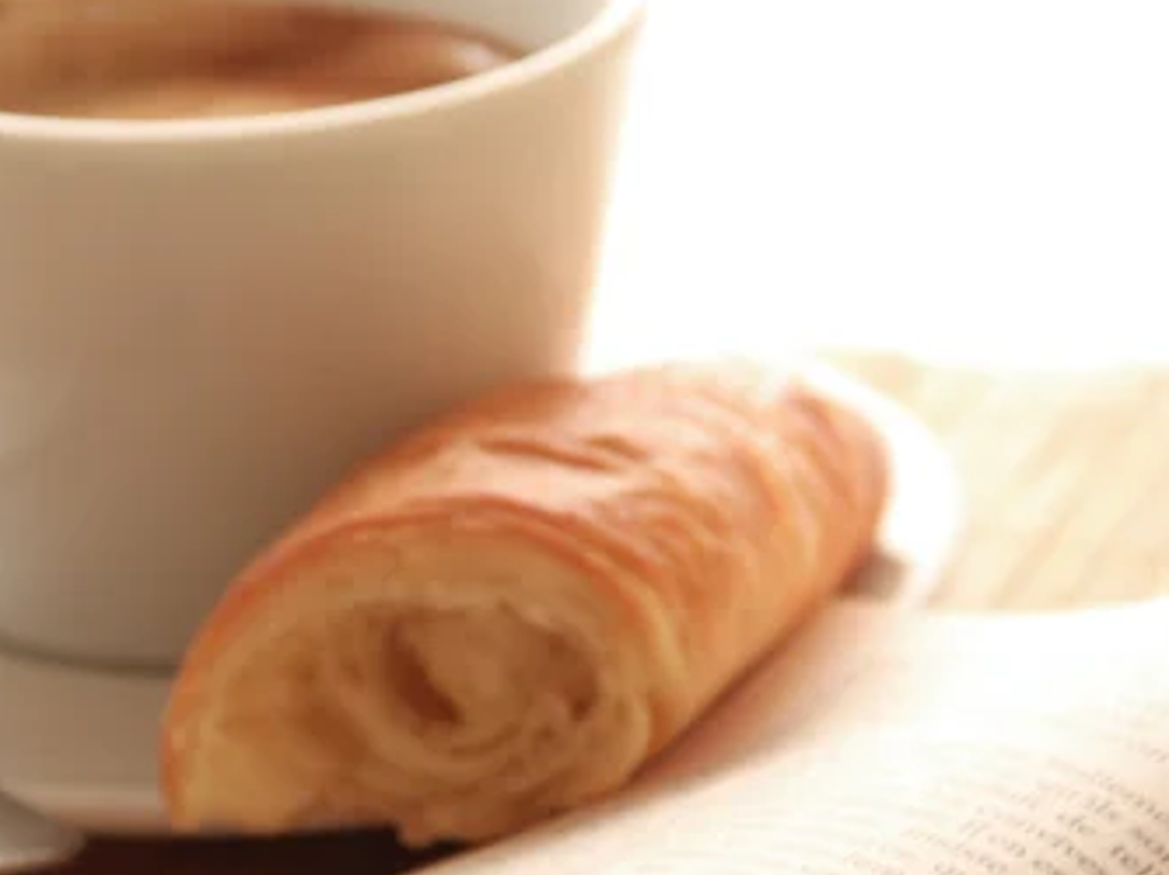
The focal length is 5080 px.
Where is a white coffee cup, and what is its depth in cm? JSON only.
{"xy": [141, 257], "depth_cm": 50.4}
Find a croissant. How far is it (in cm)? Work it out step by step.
Position in the image: (519, 603)
Edge pixels: (169, 778), (869, 428)
Size in pixels = sqrt((869 - 169)^2 + (778 - 428)^2) = 783 px
True size: about 7.5 cm
Distance = focal length * true size / size in pixels = 5080 * 7.5 / 783 = 48.7 cm
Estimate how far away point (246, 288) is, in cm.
50.8
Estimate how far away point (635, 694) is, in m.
0.479
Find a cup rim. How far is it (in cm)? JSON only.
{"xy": [208, 127], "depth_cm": 49.9}
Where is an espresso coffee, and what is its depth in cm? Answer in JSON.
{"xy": [166, 54], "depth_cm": 56.8}
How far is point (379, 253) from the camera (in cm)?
51.1
